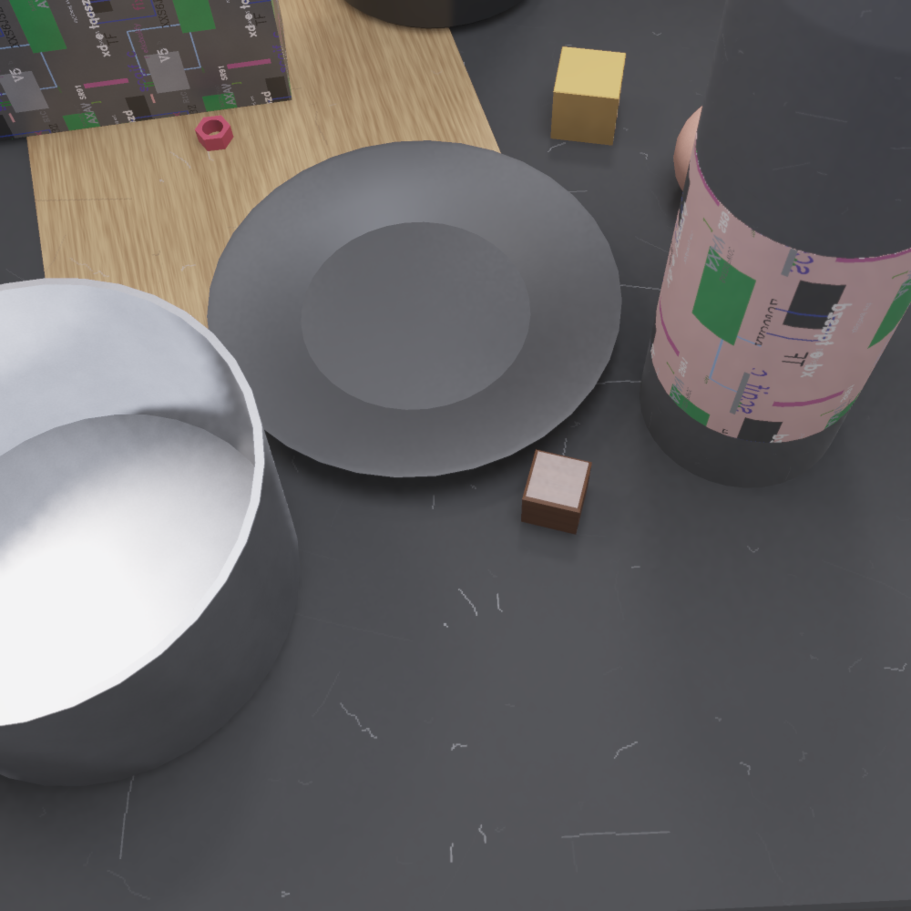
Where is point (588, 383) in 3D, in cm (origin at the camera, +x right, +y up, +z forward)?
(5.7, 3.1, 47.2)

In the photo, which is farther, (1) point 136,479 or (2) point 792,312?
(1) point 136,479

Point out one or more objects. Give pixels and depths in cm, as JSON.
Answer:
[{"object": "block", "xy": [587, 96], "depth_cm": 53.8}, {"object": "plate", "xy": [416, 307], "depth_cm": 51.0}]

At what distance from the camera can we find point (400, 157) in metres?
0.540

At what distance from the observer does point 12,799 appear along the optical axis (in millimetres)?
414

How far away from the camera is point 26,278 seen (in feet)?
1.752

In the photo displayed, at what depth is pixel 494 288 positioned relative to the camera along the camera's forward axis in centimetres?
51.4

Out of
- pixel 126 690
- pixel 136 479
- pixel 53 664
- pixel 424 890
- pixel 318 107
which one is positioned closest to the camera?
pixel 126 690

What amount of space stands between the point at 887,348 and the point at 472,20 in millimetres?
286

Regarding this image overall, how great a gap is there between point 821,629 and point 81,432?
32.6cm

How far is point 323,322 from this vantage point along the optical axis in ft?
1.665

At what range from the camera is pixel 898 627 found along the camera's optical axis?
17.18 inches

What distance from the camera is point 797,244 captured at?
33.2 centimetres

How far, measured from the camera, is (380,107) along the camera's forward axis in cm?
57.8

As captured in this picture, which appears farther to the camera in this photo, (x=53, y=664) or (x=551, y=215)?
(x=551, y=215)

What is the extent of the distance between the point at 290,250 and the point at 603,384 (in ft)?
0.533

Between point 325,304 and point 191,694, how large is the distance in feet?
0.677

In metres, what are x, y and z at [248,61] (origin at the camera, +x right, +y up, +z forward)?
(-0.106, 0.201, 0.555)
